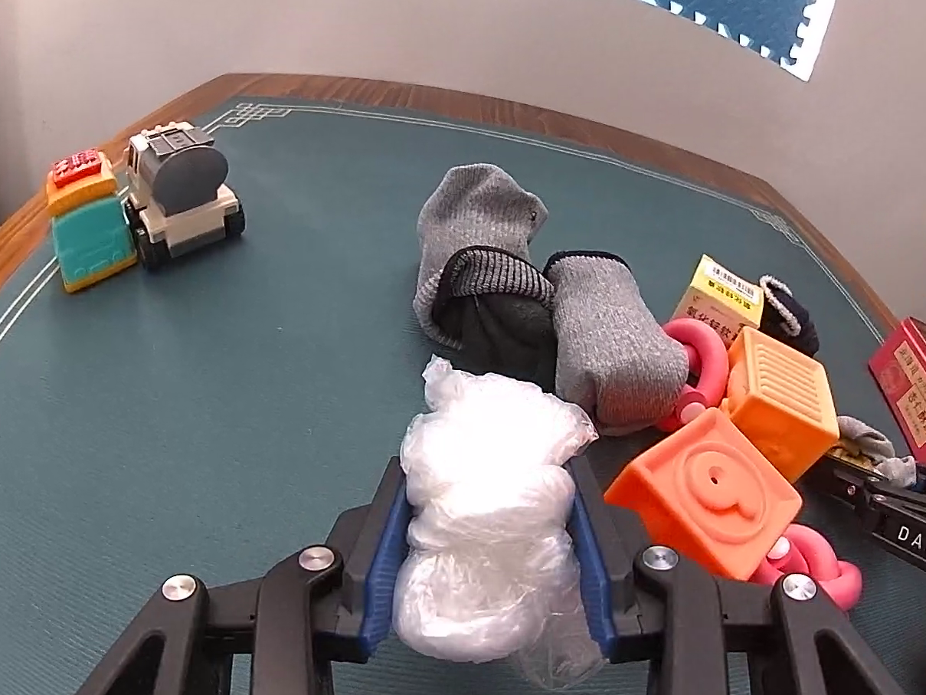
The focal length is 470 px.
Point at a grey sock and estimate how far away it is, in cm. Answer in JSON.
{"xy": [624, 372], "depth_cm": 16.8}
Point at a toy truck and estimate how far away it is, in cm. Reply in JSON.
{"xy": [181, 206], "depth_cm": 20.9}
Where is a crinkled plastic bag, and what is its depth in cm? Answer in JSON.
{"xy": [488, 583], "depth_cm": 8.7}
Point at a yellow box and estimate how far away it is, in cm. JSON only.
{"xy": [718, 296], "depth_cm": 22.7}
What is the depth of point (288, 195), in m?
0.308
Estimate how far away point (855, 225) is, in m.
0.812
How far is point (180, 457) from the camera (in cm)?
15.2
